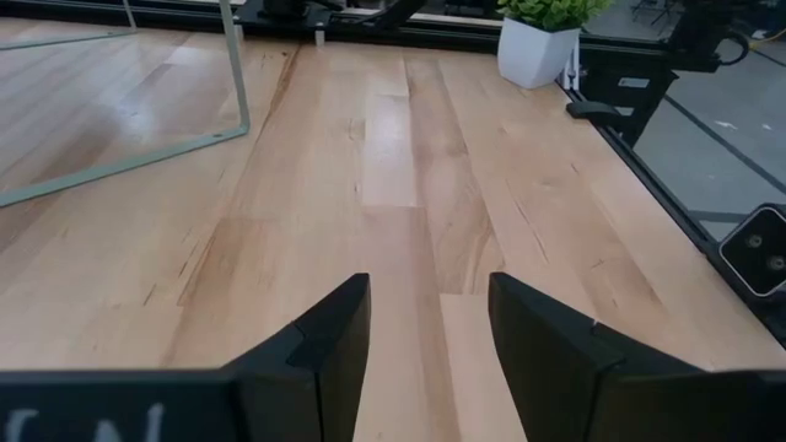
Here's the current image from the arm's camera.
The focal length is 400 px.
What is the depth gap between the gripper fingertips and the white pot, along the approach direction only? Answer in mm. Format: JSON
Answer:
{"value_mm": 386}
